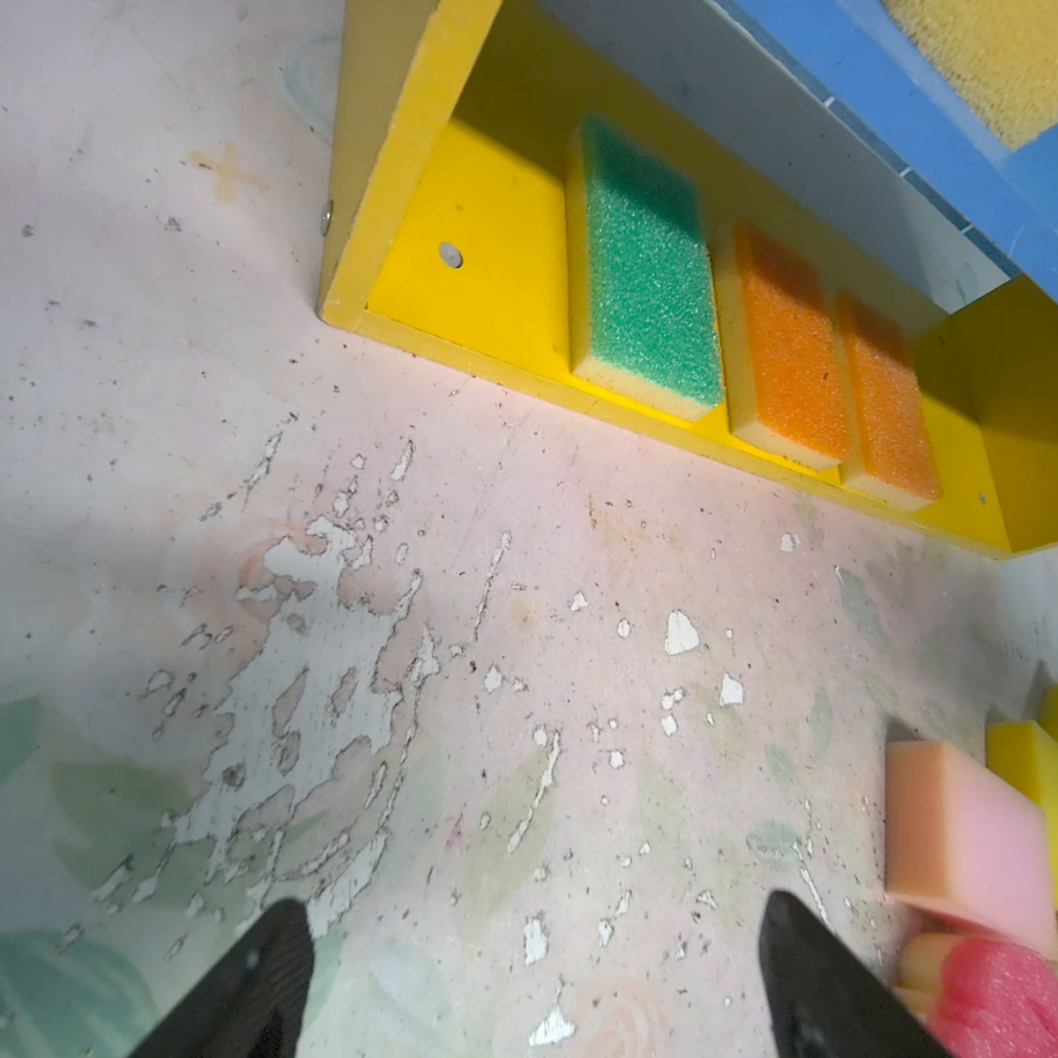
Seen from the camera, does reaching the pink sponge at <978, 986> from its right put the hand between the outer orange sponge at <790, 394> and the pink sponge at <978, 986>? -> No.
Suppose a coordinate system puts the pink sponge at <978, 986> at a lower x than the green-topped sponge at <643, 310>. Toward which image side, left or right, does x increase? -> Left.
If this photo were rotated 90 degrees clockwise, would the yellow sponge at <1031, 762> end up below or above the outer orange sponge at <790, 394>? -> Below.
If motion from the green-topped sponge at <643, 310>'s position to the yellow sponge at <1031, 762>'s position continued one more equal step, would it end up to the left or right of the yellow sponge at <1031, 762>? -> Right.
